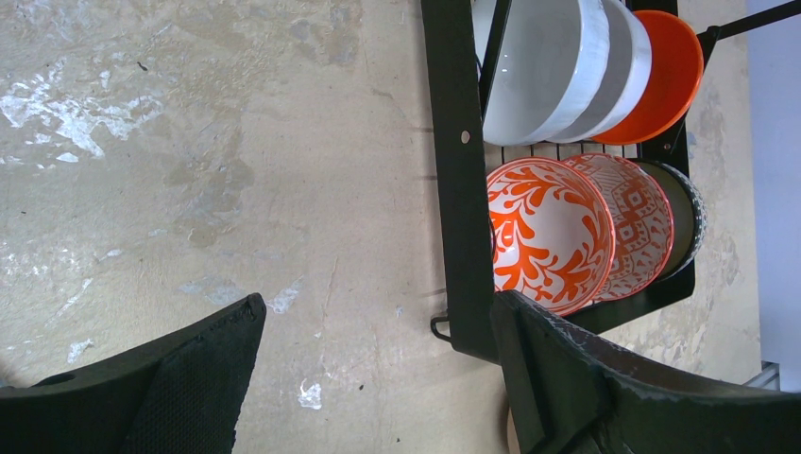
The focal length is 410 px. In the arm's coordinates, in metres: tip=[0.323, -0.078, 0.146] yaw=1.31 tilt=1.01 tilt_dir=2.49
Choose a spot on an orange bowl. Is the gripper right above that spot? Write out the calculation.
Orange bowl: pixel (676, 66)
Where the gripper would land: (286, 280)
Gap right in the picture ≈ 0.292 m
Gap up in the picture ≈ 0.175 m
Picture right, in the arm's axes = (cos(yaw), sin(yaw)) = (cos(1.31), sin(1.31)) = (0.258, 0.966)
Picture up, in the arm's axes = (-sin(yaw), cos(yaw)) = (-0.966, 0.258)
Move = gap right × picture right + gap up × picture up = 0.292 × (0.258, 0.966) + 0.175 × (-0.966, 0.258) = (-0.094, 0.327) m
Goal = tip + move = (0.323, -0.078) + (-0.094, 0.327) = (0.229, 0.249) m
Length of the move = √((-0.094)² + 0.327²) = 0.340 m
Lined up (within 0.02 m)? 0.340 ≥ 0.02, so no
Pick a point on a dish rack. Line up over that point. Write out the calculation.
Dish rack: pixel (468, 156)
Where the gripper would land: (286, 280)
Gap right in the picture ≈ 0.100 m
Gap up in the picture ≈ 0.082 m
Picture right, in the arm's axes = (cos(yaw), sin(yaw)) = (cos(1.31), sin(1.31)) = (0.258, 0.966)
Picture up, in the arm's axes = (-sin(yaw), cos(yaw)) = (-0.966, 0.258)
Move = gap right × picture right + gap up × picture up = 0.100 × (0.258, 0.966) + 0.082 × (-0.966, 0.258) = (-0.053, 0.118) m
Goal = tip + move = (0.323, -0.078) + (-0.053, 0.118) = (0.270, 0.040) m
Length of the move = √((-0.053)² + 0.118²) = 0.129 m
Lined up already (within 0.02 m)? 0.129 ≥ 0.02, so no
